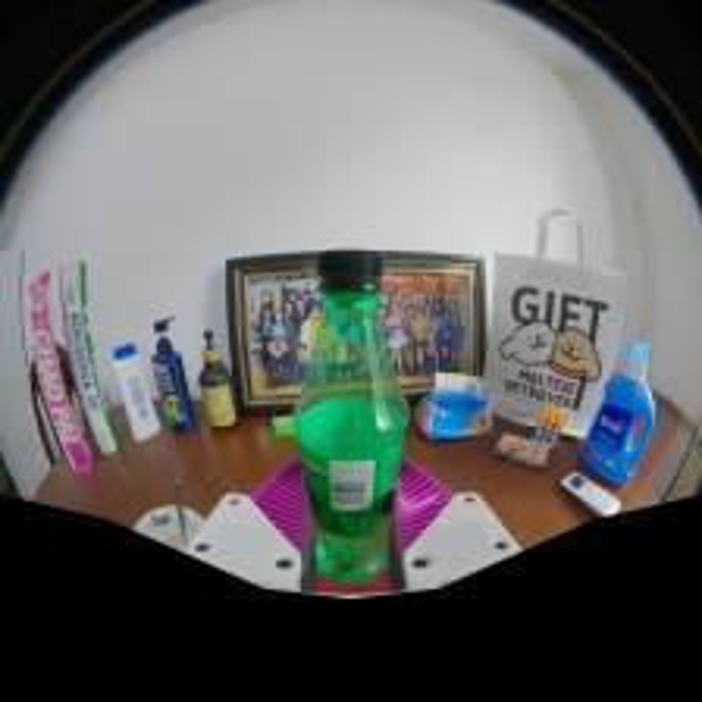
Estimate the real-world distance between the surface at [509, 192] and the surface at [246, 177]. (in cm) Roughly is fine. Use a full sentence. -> The distance from the surface at [509, 192] to the surface at [246, 177] is 75 centimeters.
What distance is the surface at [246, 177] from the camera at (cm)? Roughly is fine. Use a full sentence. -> The surface at [246, 177] sits 53 centimeters from the camera.
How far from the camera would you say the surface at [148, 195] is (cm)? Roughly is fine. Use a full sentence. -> In camera coordinates, the surface at [148, 195] has a depth of 48 centimeters.
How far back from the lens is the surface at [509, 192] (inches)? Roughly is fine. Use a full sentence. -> The surface at [509, 192] lies at roughly 25 inches from the camera.
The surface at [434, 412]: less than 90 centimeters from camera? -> Yes.
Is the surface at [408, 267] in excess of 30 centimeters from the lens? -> Yes.
